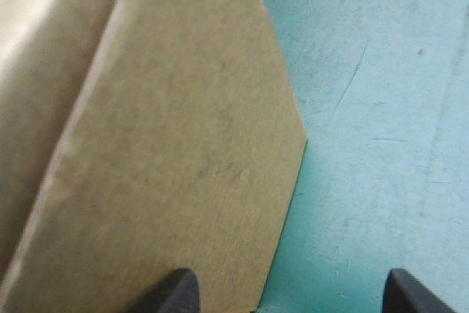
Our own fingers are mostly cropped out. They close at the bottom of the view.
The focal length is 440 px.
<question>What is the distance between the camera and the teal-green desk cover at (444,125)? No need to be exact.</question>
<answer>~25cm.</answer>
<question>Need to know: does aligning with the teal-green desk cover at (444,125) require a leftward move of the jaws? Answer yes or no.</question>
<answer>No.</answer>
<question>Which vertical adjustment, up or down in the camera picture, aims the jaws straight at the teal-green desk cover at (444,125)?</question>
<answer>Up.</answer>
